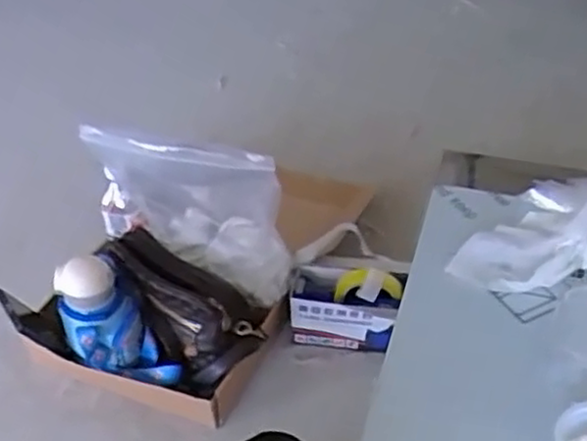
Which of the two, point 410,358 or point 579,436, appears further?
point 410,358

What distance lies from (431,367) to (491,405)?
0.052 meters

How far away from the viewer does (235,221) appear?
110.0 cm

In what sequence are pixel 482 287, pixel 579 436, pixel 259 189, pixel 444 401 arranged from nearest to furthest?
1. pixel 579 436
2. pixel 444 401
3. pixel 482 287
4. pixel 259 189

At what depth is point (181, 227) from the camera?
3.587ft

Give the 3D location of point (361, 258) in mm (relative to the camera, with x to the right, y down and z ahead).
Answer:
(113, 64, 1190)

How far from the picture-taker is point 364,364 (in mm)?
1082

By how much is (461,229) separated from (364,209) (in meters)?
0.744

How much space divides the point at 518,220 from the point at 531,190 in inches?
1.35

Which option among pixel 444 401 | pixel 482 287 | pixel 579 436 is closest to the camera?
pixel 579 436

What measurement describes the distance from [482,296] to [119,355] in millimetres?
604

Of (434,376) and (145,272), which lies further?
(145,272)

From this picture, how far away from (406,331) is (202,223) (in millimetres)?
596

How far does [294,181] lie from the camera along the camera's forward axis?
4.604ft

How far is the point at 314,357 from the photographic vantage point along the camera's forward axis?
1.100 meters

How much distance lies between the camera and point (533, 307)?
0.548m

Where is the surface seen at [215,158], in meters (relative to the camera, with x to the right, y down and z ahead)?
(-0.097, -0.076, 0.932)

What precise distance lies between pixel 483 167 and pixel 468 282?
178 mm

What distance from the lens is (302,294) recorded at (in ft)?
3.531

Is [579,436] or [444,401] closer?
[579,436]

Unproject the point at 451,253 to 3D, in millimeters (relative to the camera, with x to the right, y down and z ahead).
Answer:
(131, 28, 593)

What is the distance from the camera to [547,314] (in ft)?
1.784

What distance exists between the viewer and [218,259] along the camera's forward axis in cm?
107.4
